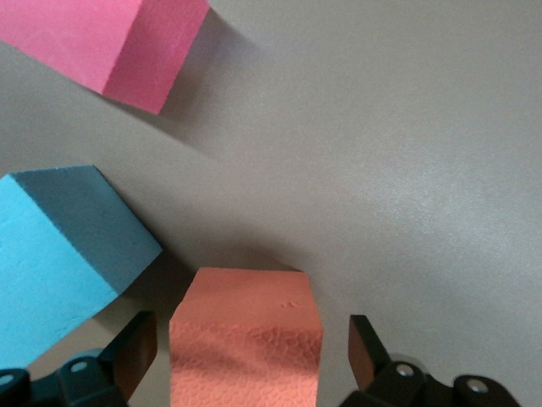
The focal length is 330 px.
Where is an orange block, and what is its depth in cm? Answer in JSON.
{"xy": [246, 340], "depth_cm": 12.6}
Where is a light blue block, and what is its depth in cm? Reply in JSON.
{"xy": [63, 255], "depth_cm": 12.2}
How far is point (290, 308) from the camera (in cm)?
14.1
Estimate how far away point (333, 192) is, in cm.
18.0
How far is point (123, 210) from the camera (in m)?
0.171
